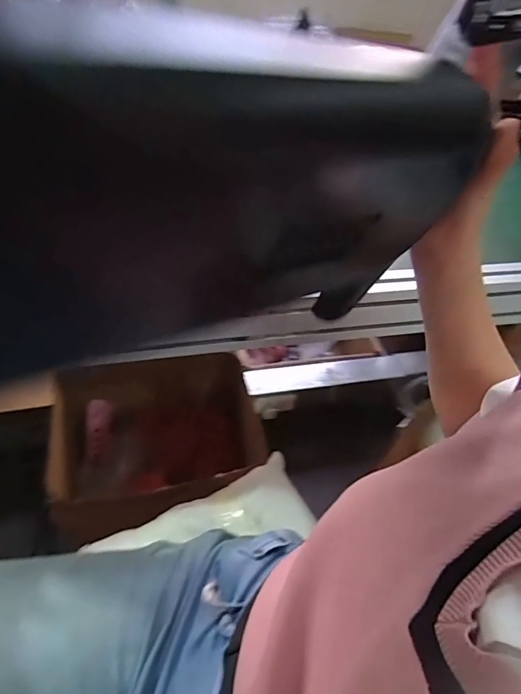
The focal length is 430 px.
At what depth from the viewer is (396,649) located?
0.661 feet

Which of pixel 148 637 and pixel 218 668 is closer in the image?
pixel 218 668

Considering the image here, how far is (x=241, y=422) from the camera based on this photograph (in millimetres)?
1072

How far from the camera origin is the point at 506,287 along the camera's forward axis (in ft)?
1.88

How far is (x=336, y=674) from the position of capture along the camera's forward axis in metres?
0.24

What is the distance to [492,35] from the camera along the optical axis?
288 millimetres

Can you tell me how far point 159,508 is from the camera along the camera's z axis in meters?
0.75

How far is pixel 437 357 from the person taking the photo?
0.42 m

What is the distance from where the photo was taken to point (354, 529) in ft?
0.93

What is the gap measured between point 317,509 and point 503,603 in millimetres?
1011

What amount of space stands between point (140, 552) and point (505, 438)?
40.3cm

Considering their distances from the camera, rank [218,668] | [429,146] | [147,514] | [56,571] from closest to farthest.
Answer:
[429,146]
[218,668]
[56,571]
[147,514]

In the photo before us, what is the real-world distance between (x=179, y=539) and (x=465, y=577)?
44.3 centimetres

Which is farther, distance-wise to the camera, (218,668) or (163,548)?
(163,548)

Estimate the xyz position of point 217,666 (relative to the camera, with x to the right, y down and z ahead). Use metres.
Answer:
(-0.033, 0.239, 0.327)

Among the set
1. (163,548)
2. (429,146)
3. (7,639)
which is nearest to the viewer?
(429,146)

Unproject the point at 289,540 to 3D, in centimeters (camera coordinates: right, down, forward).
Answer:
(2.8, 19.9, 44.9)

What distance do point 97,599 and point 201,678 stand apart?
143 millimetres

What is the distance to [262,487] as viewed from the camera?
2.083ft

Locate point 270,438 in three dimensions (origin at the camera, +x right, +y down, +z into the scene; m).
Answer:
(0.022, 0.252, 1.192)

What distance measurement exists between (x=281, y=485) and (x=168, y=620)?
0.876 feet

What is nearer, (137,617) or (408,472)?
(408,472)
